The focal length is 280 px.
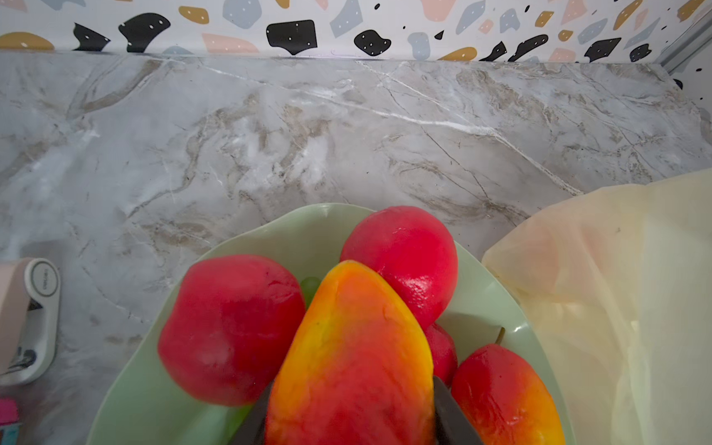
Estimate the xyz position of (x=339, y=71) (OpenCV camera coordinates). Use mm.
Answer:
(-19, -160, 324)

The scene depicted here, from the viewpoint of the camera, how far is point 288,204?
238 mm

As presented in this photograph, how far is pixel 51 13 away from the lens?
9.93 inches

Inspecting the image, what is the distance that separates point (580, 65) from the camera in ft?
1.446

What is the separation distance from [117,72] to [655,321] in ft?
1.328

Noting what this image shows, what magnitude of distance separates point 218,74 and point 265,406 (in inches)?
11.91

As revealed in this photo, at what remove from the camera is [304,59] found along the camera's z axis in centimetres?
31.8

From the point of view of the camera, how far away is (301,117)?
0.927ft

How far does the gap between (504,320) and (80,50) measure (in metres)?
0.440

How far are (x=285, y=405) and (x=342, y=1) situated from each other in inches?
14.19

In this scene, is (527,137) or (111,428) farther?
(527,137)

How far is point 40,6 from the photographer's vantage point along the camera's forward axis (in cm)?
24.6

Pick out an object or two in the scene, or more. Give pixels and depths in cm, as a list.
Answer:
- pale green plate (138, 410): 11.9 cm

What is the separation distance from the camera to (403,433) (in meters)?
0.066

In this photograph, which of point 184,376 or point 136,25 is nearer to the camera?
point 184,376

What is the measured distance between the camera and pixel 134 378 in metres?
0.119

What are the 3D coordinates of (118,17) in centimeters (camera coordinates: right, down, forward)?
(-22.6, -18.2, 26.8)
